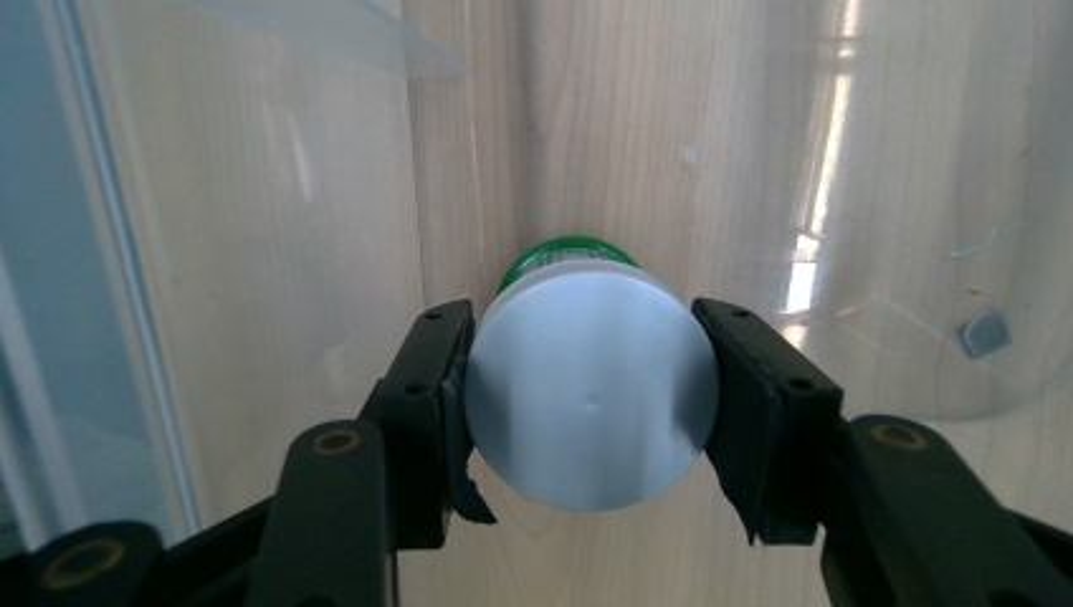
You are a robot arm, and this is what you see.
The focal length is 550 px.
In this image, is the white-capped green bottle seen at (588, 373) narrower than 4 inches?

Yes

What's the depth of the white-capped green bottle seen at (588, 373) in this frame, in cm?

I'd estimate 8.4 centimetres.

